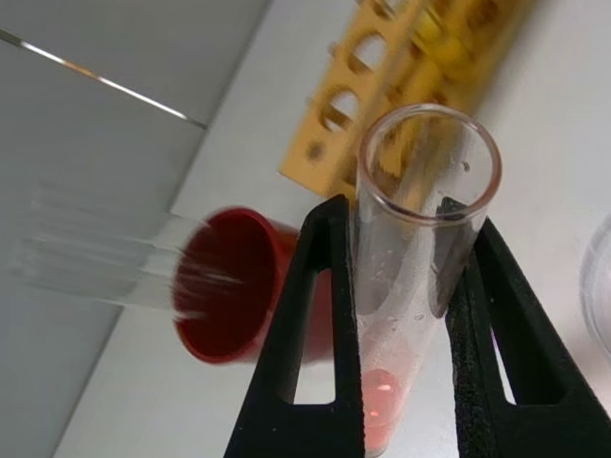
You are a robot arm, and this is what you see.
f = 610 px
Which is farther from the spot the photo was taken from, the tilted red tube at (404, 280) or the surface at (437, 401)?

The surface at (437, 401).

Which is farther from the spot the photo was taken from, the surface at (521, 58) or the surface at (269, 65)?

The surface at (269, 65).

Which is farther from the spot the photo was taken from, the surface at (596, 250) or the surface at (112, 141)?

The surface at (112, 141).

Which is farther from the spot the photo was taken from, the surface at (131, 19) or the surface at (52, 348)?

The surface at (52, 348).

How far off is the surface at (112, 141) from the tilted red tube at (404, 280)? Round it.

0.38 m.

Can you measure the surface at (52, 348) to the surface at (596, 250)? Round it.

0.41 m.

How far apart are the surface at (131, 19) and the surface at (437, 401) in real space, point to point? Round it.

0.31 m.

